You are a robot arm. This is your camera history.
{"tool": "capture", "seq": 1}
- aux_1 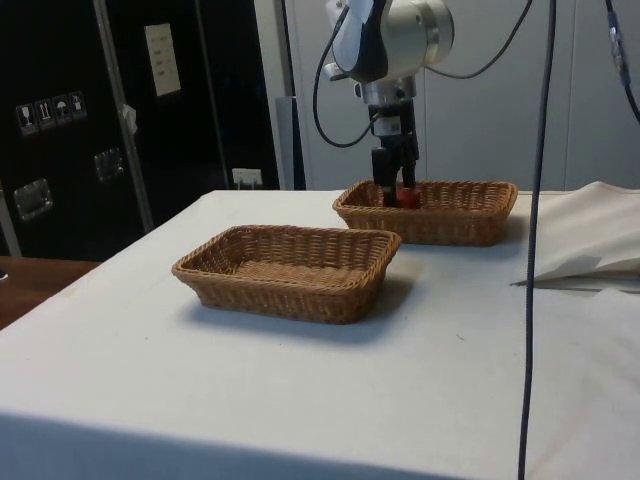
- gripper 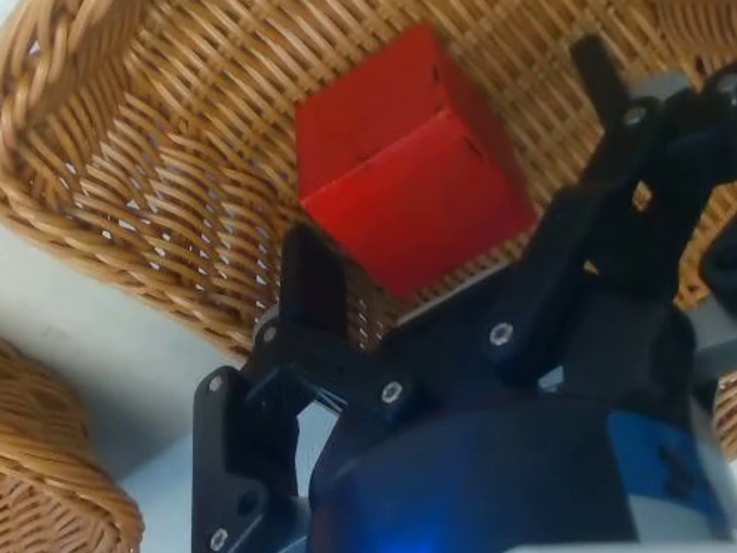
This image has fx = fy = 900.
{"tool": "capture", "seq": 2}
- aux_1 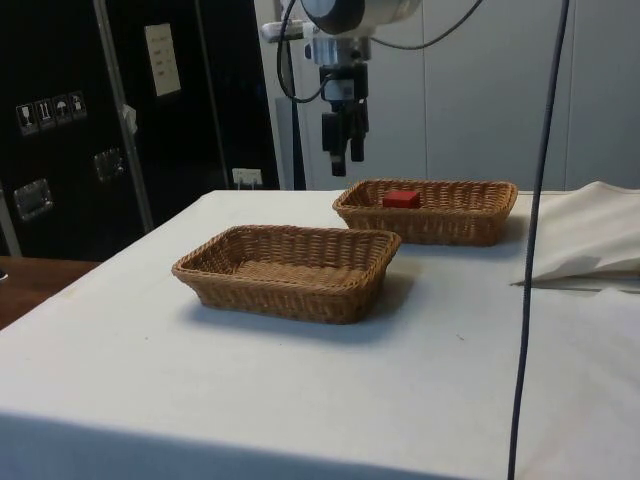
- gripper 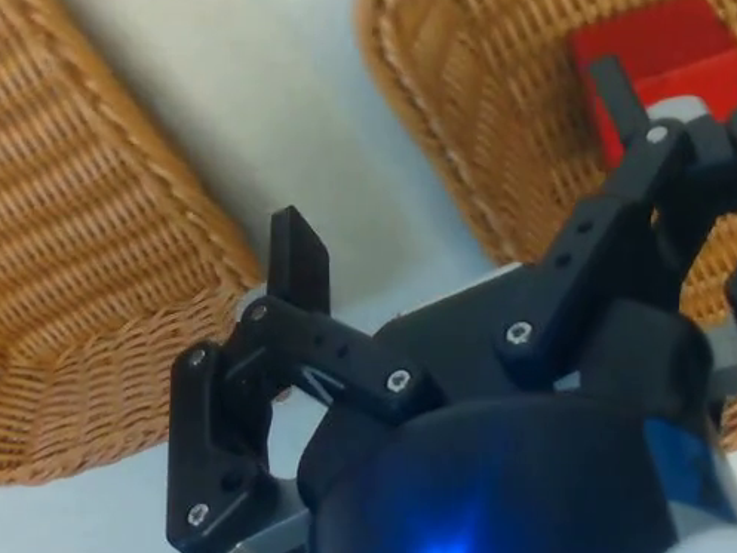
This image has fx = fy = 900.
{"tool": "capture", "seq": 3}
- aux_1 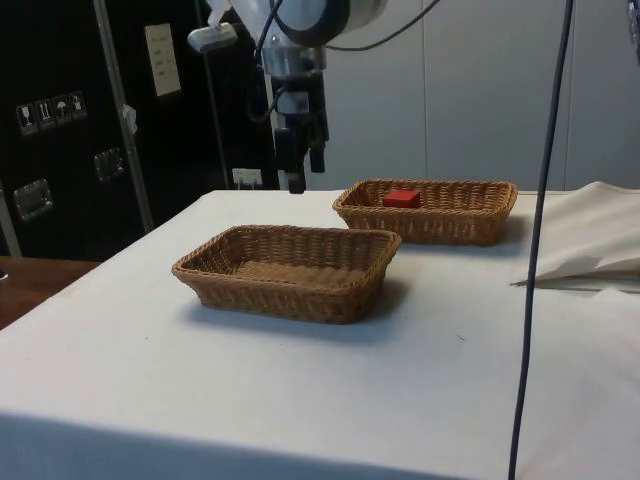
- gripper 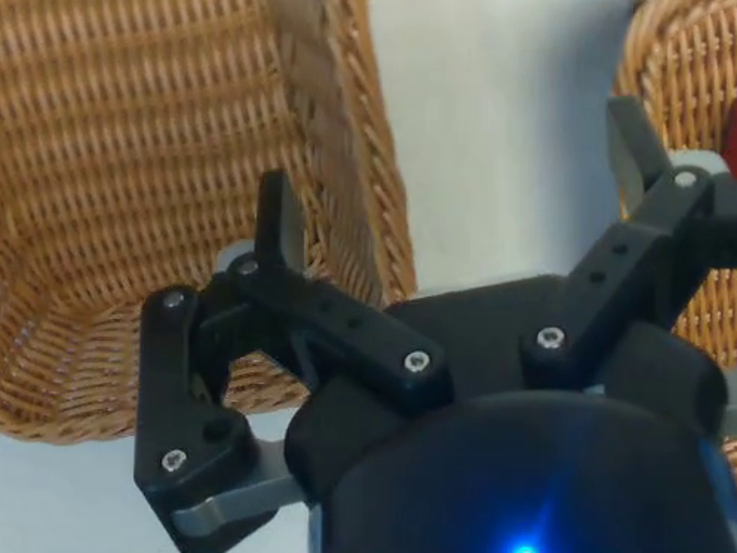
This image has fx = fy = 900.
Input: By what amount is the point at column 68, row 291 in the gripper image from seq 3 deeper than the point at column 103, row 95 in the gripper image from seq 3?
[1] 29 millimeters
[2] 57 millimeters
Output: [2]
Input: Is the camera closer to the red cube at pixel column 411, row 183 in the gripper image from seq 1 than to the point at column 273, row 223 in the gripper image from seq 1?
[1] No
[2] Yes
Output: [2]
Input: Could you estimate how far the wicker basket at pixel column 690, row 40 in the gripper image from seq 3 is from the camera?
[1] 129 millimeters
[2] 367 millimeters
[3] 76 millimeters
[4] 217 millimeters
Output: [2]
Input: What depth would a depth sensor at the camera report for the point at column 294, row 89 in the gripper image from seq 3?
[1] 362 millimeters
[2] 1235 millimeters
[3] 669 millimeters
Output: [1]
